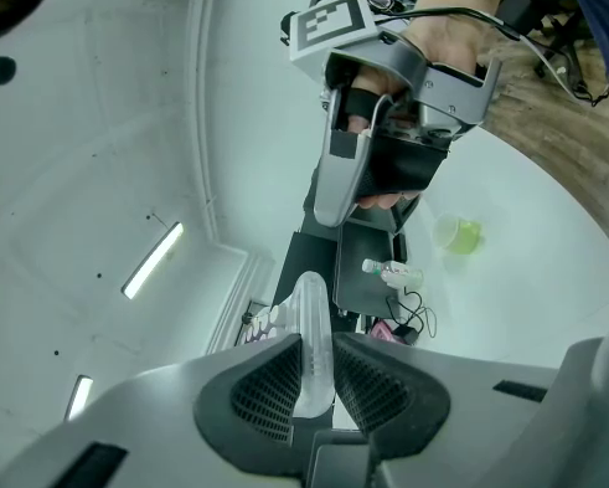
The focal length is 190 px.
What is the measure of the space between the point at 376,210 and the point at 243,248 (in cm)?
375.6

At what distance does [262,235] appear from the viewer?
11.973ft

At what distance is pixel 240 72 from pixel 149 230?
8.356ft

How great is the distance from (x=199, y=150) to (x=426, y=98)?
3.069 meters

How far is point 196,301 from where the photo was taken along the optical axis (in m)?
3.020

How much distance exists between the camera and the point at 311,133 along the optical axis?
2.229m

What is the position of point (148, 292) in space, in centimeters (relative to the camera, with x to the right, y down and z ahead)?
(-252.1, 78.2, 249.4)

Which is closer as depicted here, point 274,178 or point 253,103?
point 253,103

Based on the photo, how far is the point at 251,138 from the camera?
239.2 cm

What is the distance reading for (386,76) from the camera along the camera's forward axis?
10.1 centimetres

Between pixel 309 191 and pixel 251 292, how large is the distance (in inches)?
135.22

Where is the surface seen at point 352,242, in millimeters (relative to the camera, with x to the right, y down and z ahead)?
(196, -5, 741)

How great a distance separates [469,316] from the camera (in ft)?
1.076

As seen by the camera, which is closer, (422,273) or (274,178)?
(422,273)

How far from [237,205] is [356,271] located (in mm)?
3060

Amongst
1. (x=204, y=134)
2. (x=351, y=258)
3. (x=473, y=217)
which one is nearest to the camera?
(x=473, y=217)

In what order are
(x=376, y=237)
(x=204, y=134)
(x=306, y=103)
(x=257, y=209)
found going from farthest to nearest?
(x=257, y=209) > (x=204, y=134) > (x=306, y=103) > (x=376, y=237)

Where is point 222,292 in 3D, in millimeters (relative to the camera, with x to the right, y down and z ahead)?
(-1498, 885, 3231)

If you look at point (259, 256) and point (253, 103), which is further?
point (259, 256)

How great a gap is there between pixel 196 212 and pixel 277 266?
2019 mm

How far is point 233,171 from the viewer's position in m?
2.810

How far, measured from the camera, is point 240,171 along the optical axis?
2789mm

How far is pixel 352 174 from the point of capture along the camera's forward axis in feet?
0.425
